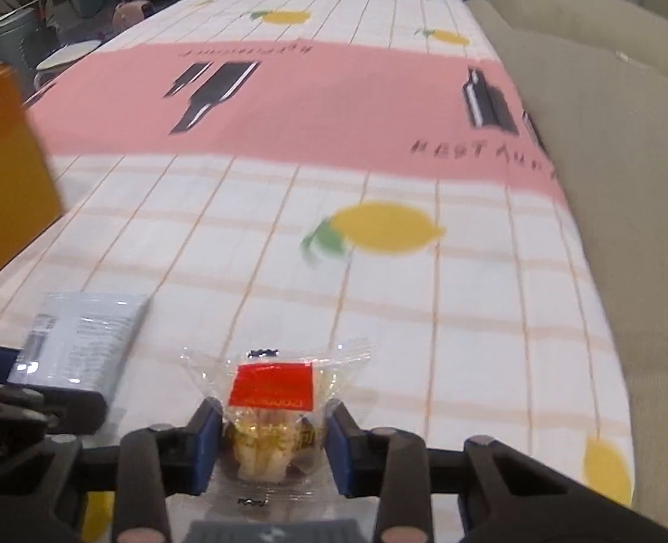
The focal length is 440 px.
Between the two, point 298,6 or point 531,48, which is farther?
point 298,6

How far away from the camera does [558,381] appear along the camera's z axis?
0.18 meters

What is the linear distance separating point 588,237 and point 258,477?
0.25m

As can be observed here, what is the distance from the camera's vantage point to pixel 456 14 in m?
0.64

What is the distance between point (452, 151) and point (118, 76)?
1.254 feet

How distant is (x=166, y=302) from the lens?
212 millimetres

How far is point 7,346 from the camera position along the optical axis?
0.614 ft

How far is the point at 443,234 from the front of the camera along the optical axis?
0.25 metres

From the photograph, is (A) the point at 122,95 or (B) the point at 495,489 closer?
(B) the point at 495,489

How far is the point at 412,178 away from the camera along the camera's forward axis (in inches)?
11.32

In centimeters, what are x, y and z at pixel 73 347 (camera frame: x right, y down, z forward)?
(-12.0, 3.4, 18.0)

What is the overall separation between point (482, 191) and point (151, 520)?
0.27 metres

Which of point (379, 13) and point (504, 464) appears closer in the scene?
point (504, 464)

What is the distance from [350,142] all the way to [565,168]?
17.1cm

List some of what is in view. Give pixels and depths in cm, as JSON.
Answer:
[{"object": "beige sofa", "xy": [641, 170], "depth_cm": 32.5}, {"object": "red label", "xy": [272, 398], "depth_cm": 11.4}]

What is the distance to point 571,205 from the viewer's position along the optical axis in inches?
11.04

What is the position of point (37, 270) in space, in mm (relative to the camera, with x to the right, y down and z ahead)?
(-177, -4, 226)

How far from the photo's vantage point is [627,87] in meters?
0.48
